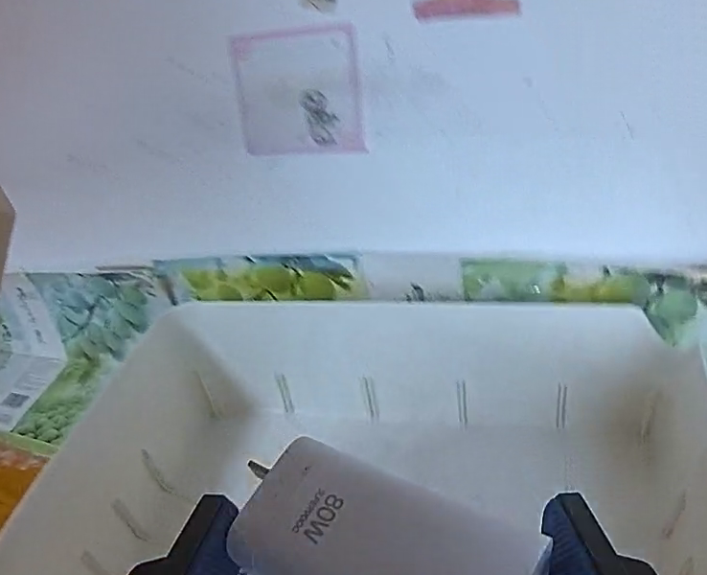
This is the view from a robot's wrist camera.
* **the spot at pixel 596,316 distance from viewpoint:** 28.8 centimetres
* **closer: the spot at pixel 490,547 or the spot at pixel 365,206:** The spot at pixel 490,547
* **the spot at pixel 173,197 depth from viewpoint:** 36.6 centimetres
* **the spot at pixel 351,425 z distance from camera:** 36.9 centimetres
* **distance from the spot at pixel 173,197 to the spot at pixel 596,316:** 26.3 centimetres
* **sensor-to-spot at pixel 665,293 distance:** 28.2 centimetres
* **the spot at pixel 365,206–the spot at pixel 351,425 distance:** 13.9 centimetres
* **depth of the spot at pixel 491,211:** 30.4 centimetres
